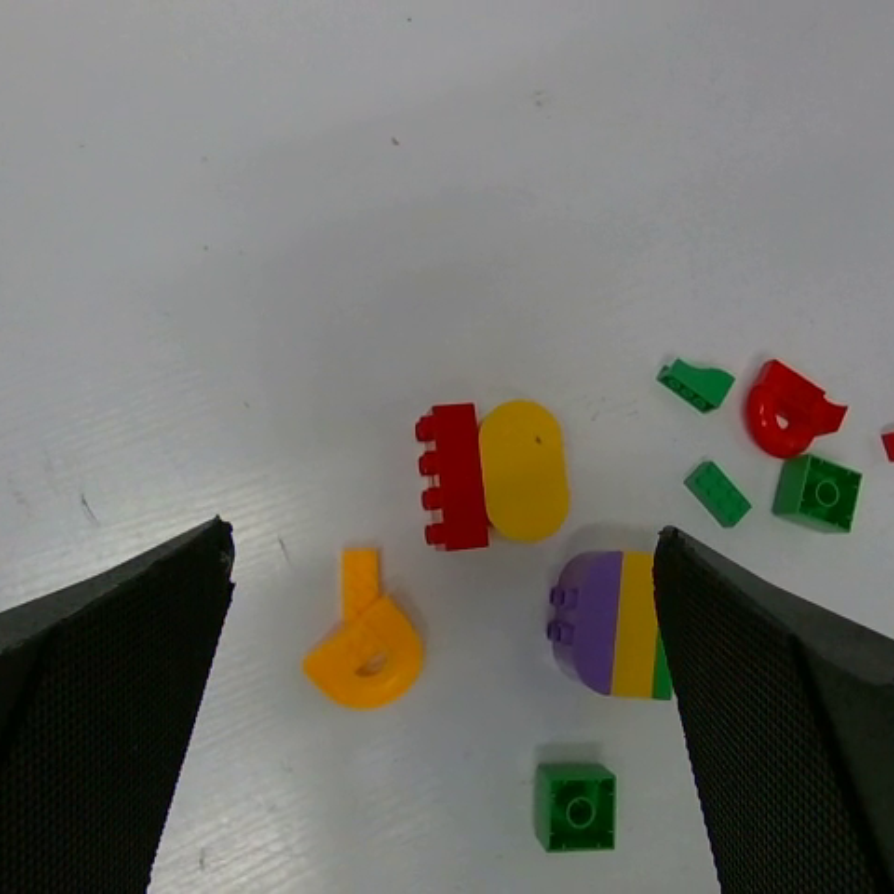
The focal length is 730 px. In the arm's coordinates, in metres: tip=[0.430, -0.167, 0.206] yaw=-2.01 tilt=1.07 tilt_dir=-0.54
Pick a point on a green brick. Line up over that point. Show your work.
Green brick: pixel (572, 792)
Spot straight below the gripper: (380, 563)
Error right in the picture ≈ 0.087 m
Error up in the picture ≈ -0.099 m
Picture right, in the arm's axes = (cos(yaw), sin(yaw)) = (cos(-2.01), sin(-2.01)) = (-0.425, -0.905)
Picture up, in the arm's axes = (-sin(yaw), cos(yaw)) = (0.905, -0.425)
Move = error right × picture right + error up × picture up = 0.087 × (-0.425, -0.905) + (-0.099) × (0.905, -0.425) = (-0.127, -0.037) m
Goal = tip + move = (0.430, -0.167) + (-0.127, -0.037) = (0.303, -0.204) m
Distance to move = √((-0.127)² + (-0.037)²) = 0.132 m
Lined up already (within 0.02 m)? 0.132 ≥ 0.02, so no
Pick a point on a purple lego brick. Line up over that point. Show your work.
Purple lego brick: pixel (585, 596)
Spot straight below the gripper: (380, 563)
Error right in the picture ≈ 0.089 m
Error up in the picture ≈ -0.013 m
Picture right, in the arm's axes = (cos(yaw), sin(yaw)) = (cos(-2.01), sin(-2.01)) = (-0.425, -0.905)
Picture up, in the arm's axes = (-sin(yaw), cos(yaw)) = (0.905, -0.425)
Move = error right × picture right + error up × picture up = 0.089 × (-0.425, -0.905) + (-0.013) × (0.905, -0.425) = (-0.050, -0.075) m
Goal = tip + move = (0.430, -0.167) + (-0.050, -0.075) = (0.380, -0.242) m
Distance to move = √((-0.050)² + (-0.075)²) = 0.090 m
Lined up already (within 0.02 m)? 0.090 ≥ 0.02, so no
